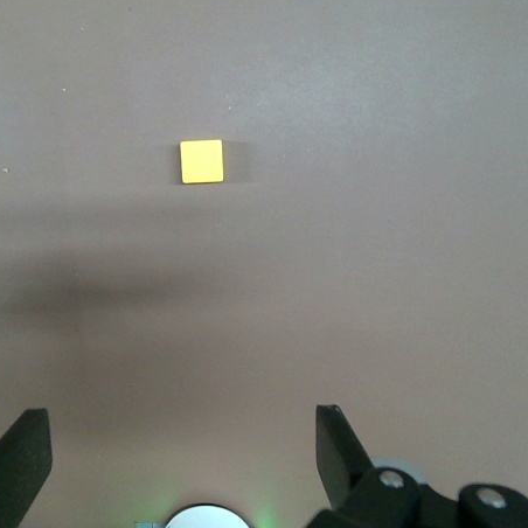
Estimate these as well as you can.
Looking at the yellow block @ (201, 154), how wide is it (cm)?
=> 5.0
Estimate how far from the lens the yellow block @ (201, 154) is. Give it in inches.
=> 21.9
